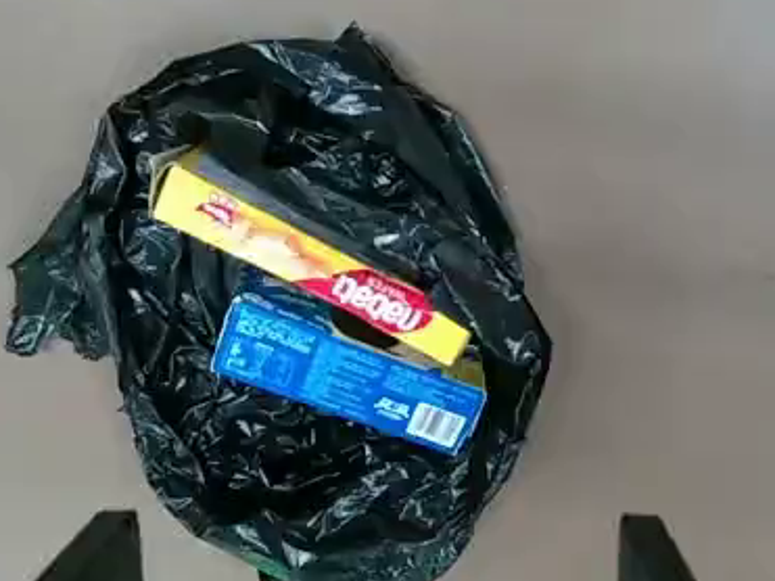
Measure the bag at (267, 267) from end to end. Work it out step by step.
Physical size ≈ 36.4 cm
Edges: (109, 109), (493, 493)
Size in pixels = √((493 - 109)² + (493 - 109)²) = 543 px
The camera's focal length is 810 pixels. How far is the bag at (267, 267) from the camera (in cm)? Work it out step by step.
Distance = focal length × physical size / size in pixels = 810 × 36.4 / 543 = 54.3 cm
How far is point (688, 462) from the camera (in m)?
0.635
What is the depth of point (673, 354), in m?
0.602
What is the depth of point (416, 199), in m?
0.470
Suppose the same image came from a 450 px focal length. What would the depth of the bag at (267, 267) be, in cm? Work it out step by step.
Distance = focal length × physical size / size in pixels = 450 × 36.4 / 543 = 30.2 cm
